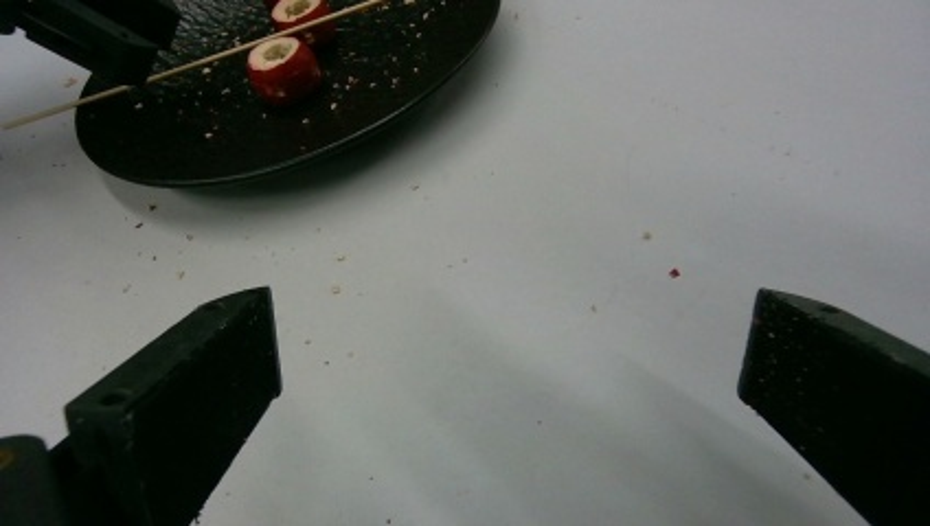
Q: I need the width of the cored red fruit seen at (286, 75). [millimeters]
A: 28
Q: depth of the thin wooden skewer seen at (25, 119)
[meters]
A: 0.265
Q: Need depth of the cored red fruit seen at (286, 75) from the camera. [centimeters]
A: 20.0
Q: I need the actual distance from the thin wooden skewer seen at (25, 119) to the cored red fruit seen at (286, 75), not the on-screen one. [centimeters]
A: 18.3
